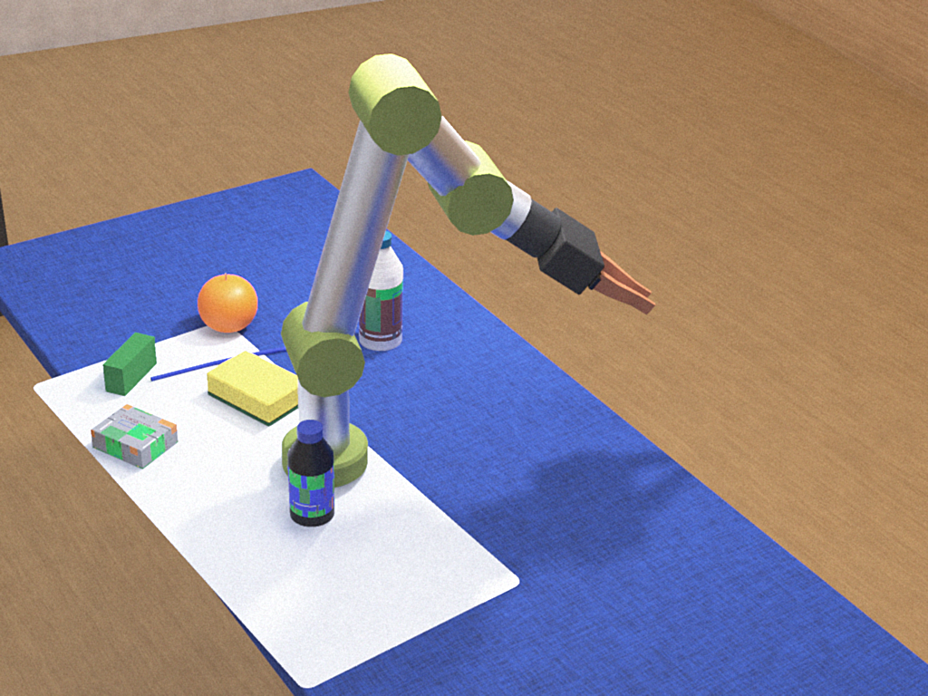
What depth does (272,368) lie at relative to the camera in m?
2.06

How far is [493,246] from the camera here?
4161 mm

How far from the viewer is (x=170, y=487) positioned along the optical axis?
74.90 inches

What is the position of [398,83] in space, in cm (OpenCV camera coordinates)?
(-7.0, -28.2, 166.1)

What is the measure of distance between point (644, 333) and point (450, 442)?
1.89 metres

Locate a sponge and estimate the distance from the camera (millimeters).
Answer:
(255, 388), 2022 millimeters

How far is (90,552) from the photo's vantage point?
121.22 inches

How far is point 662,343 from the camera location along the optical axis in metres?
3.79

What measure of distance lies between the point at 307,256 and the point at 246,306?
0.810 feet

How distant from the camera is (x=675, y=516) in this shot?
1.89 m

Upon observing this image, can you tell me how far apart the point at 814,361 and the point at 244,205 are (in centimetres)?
173.0

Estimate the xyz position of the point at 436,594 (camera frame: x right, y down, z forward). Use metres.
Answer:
(-0.031, 0.279, 1.754)

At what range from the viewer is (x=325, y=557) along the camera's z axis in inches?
70.92

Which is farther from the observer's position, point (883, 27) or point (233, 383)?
point (883, 27)

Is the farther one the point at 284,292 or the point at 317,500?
the point at 284,292

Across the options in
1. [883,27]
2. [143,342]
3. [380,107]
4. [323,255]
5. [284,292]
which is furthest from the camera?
[883,27]

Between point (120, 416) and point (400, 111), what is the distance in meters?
0.58

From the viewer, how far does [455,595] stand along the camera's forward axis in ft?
5.75
